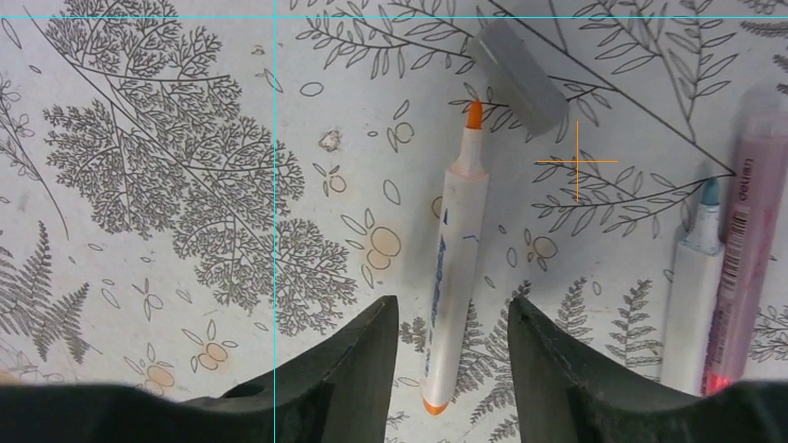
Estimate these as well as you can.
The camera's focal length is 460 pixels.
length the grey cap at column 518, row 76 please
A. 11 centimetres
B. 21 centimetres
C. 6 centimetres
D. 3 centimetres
D.
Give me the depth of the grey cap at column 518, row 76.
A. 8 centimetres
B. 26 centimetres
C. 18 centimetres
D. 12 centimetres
D.
